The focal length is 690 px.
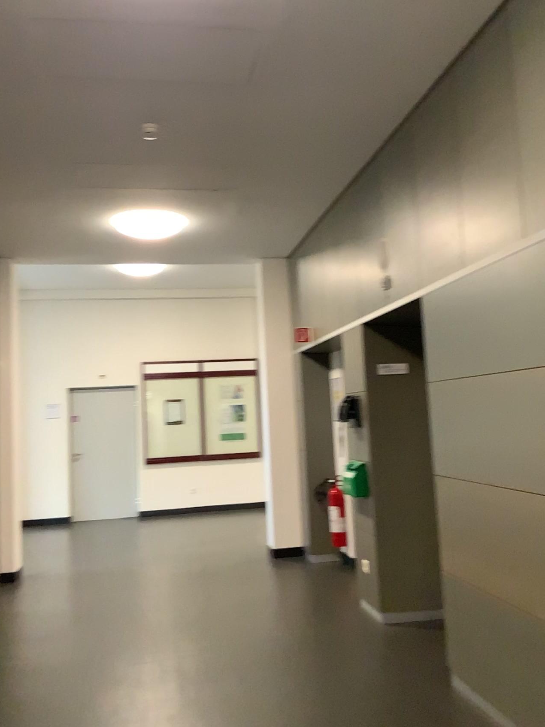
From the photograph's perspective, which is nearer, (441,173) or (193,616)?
(441,173)

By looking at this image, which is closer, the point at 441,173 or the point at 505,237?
the point at 505,237

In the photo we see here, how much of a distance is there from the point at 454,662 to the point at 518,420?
4.82ft

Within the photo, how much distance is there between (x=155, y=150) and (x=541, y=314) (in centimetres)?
258

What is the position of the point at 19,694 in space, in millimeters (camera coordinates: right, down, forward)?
(-1353, 1772, 3735)

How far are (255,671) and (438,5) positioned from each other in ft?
11.4

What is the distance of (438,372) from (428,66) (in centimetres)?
153

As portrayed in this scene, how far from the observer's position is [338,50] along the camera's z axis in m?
3.13

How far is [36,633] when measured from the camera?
15.4ft

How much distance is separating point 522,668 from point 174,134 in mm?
3216

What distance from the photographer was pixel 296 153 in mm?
4317

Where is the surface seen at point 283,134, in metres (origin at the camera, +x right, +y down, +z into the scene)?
(0.07, -1.35, 4.01)

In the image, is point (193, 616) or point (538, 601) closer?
point (538, 601)

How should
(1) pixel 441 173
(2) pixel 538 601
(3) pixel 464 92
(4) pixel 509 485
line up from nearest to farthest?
(2) pixel 538 601
(4) pixel 509 485
(3) pixel 464 92
(1) pixel 441 173

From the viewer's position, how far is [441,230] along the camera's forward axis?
3475 mm

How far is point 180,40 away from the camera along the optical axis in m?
2.98

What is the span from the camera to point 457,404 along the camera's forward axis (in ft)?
11.1

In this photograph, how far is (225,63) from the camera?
3.19m

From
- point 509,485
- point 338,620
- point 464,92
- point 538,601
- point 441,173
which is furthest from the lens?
point 338,620

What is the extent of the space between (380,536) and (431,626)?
65 cm

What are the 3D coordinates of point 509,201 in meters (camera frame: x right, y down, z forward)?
(0.98, -0.67, 2.82)

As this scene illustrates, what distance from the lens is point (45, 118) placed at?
366 cm

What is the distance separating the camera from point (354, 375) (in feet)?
16.1
